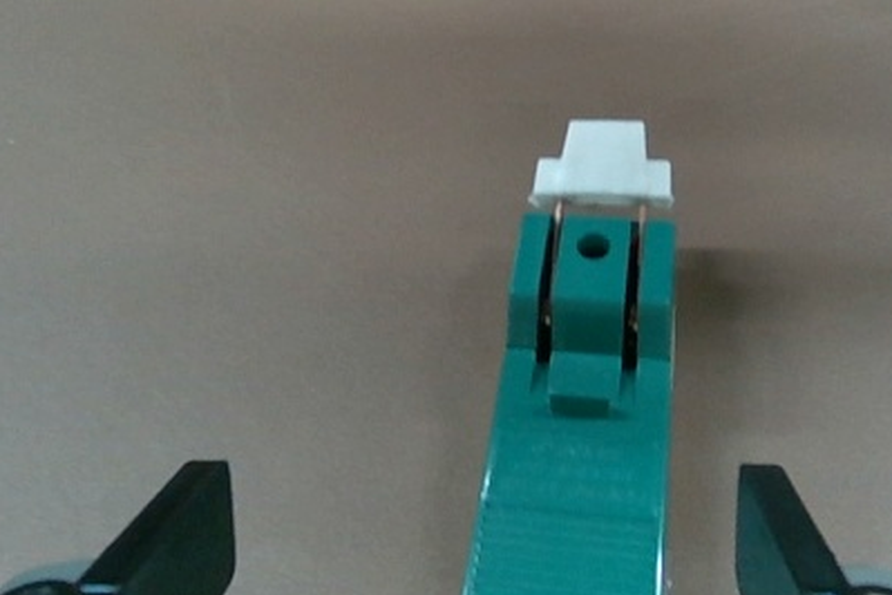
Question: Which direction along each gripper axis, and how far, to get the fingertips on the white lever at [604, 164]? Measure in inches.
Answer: right 1.1, then up 2.4, then forward 3.2

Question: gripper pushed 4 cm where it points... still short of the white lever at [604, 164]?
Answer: yes

